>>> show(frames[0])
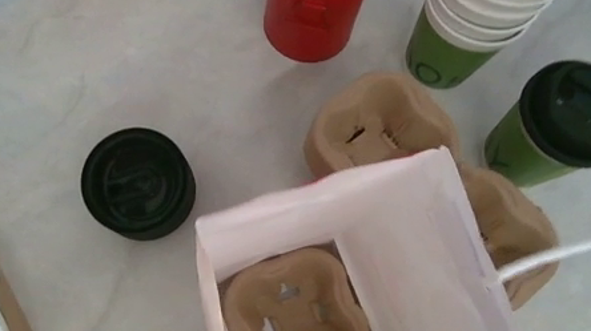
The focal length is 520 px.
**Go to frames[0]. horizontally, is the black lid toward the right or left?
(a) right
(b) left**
b

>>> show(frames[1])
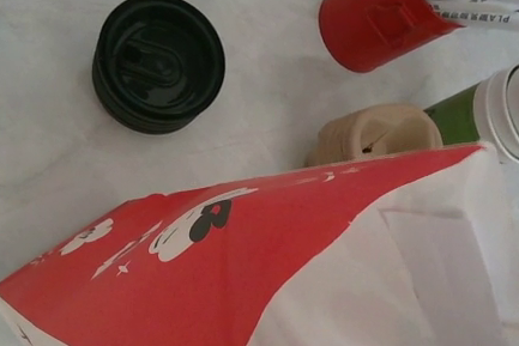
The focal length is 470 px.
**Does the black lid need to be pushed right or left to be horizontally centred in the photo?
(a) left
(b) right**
b

